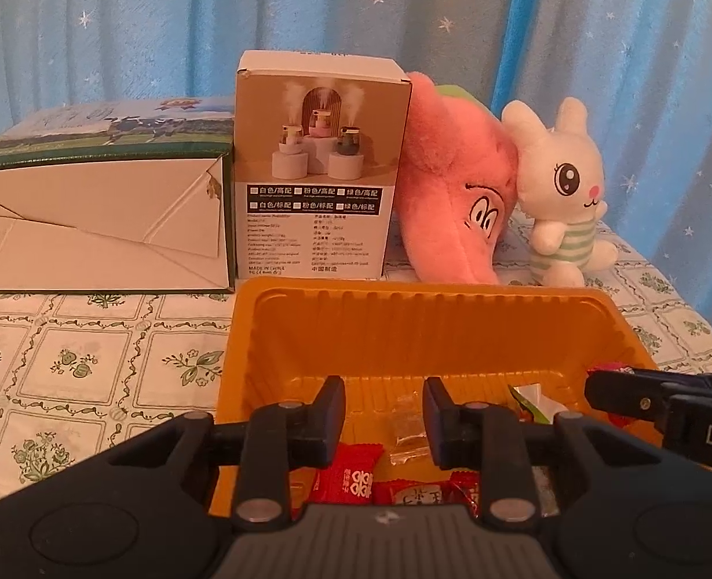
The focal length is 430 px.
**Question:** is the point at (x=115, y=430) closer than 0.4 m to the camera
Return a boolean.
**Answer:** true

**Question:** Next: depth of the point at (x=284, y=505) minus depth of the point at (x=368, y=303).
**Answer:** -0.217 m

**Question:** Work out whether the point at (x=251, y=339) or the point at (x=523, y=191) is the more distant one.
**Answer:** the point at (x=523, y=191)

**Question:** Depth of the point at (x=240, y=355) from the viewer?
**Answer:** 0.223 m

